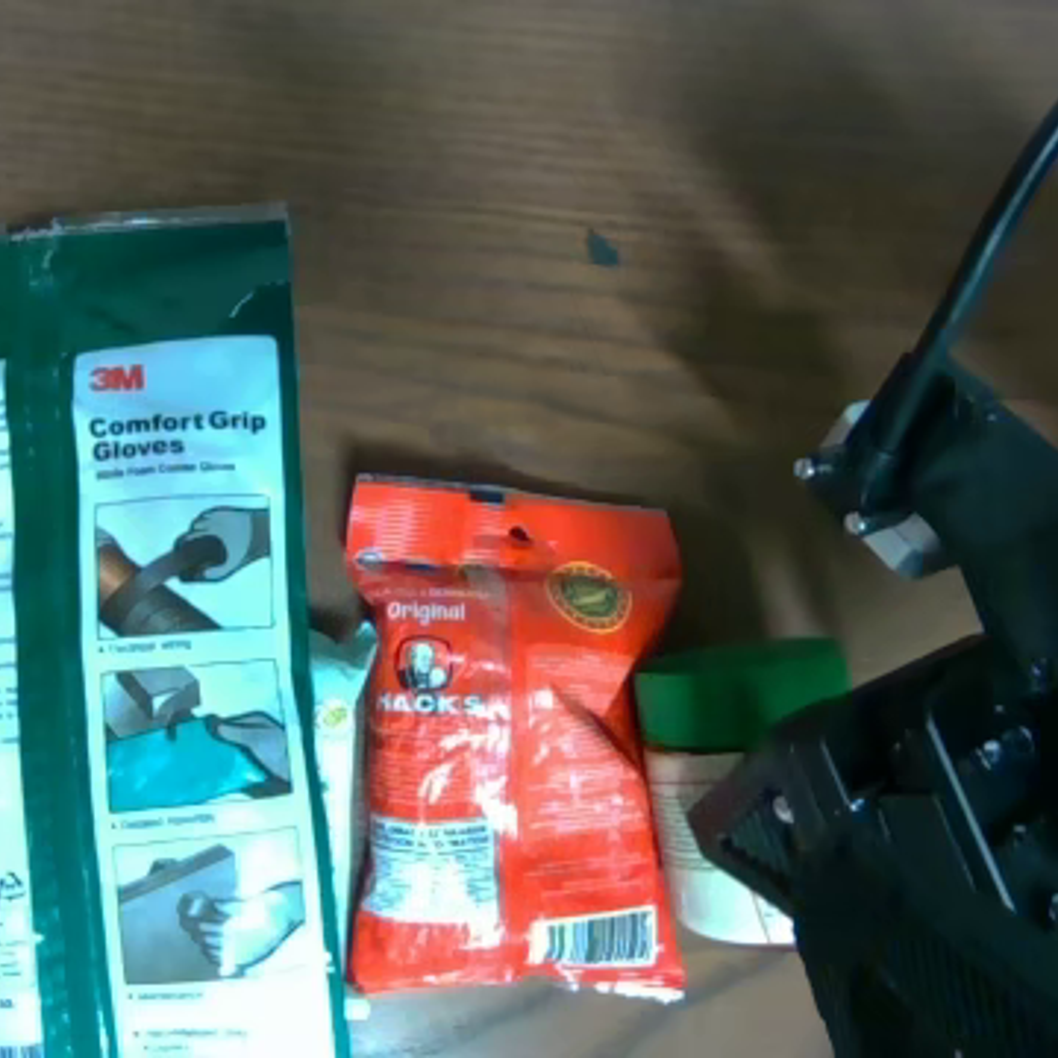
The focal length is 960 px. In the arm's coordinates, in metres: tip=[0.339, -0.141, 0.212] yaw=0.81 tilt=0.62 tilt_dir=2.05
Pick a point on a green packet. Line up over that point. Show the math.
Green packet: at (83, 603)
Going straight down, the gripper lands at: (242, 726)
Error right in the picture ≈ -0.045 m
Error up in the picture ≈ 0.033 m
Picture right, in the arm's axes = (cos(yaw), sin(yaw)) = (cos(0.81), sin(0.81)) = (0.689, 0.724)
Picture up, in the arm's axes = (-sin(yaw), cos(yaw)) = (-0.724, 0.689)
Move = error right * picture right + error up * picture up = -0.045 * (0.689, 0.724) + 0.033 * (-0.724, 0.689) = (-0.055, -0.010) m
New position = tip + move = (0.339, -0.141) + (-0.055, -0.010) = (0.284, -0.151) m
Length of the move = sqrt((-0.055)^2 + (-0.010)^2) = 0.056 m
Lined up to begin with (within 0.02 m)? 0.056 >= 0.02, so no
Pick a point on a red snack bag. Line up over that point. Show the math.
Red snack bag: at (515, 583)
Going straight down, the gripper lands at: (242, 726)
Error right in the picture ≈ 0.085 m
Error up in the picture ≈ 0.043 m
Picture right, in the arm's axes = (cos(yaw), sin(yaw)) = (cos(0.81), sin(0.81)) = (0.689, 0.724)
Picture up, in the arm's axes = (-sin(yaw), cos(yaw)) = (-0.724, 0.689)
Move = error right * picture right + error up * picture up = 0.085 * (0.689, 0.724) + 0.043 * (-0.724, 0.689) = (0.027, 0.091) m
New position = tip + move = (0.339, -0.141) + (0.027, 0.091) = (0.366, -0.050) m
Length of the move = sqrt(0.027^2 + 0.091^2) = 0.095 m
Lined up to begin with (within 0.02 m)? 0.095 >= 0.02, so no
